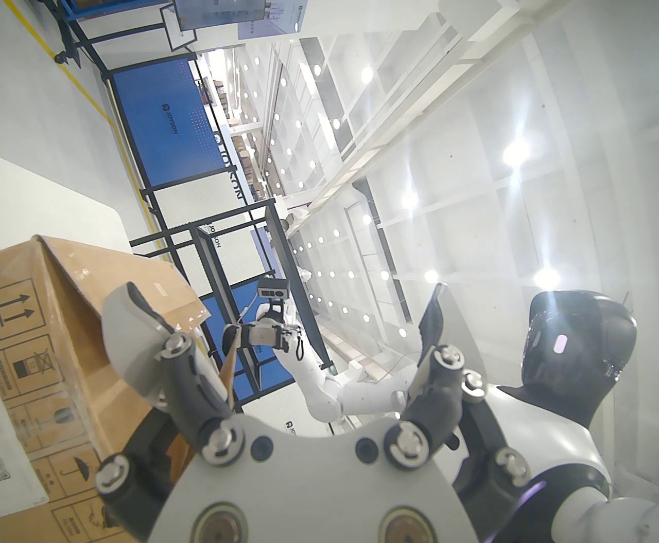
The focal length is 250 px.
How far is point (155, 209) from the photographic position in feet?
9.556

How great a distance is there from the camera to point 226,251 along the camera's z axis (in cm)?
315.8

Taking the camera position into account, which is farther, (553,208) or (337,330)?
(337,330)

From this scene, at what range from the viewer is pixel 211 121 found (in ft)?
10.008

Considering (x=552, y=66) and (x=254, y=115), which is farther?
(x=254, y=115)

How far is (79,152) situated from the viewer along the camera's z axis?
1.722 meters

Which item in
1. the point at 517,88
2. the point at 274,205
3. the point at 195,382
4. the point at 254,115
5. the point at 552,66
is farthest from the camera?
the point at 254,115

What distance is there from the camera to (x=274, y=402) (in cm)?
332.6

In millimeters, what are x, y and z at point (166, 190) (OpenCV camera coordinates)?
(-1822, -1049, 2953)

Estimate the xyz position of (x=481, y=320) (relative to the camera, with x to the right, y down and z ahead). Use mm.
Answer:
(3124, 824, 4515)

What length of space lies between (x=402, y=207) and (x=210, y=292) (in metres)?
3.978

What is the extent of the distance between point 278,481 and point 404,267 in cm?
554.3

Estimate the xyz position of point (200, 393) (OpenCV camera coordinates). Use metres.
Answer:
(-0.035, 0.035, 0.073)

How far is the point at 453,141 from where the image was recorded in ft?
13.679

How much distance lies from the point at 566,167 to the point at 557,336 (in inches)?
180.14

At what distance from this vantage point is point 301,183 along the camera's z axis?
20.039 feet

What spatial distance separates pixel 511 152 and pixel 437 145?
3.913 ft

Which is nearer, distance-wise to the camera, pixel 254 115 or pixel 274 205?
pixel 274 205

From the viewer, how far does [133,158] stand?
9.433 ft

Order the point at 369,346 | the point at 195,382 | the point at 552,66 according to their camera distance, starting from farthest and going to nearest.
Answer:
the point at 369,346 → the point at 552,66 → the point at 195,382

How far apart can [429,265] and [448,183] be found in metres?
1.549

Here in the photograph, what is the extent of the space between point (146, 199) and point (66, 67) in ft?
4.527

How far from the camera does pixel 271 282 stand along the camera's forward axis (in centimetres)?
51.7
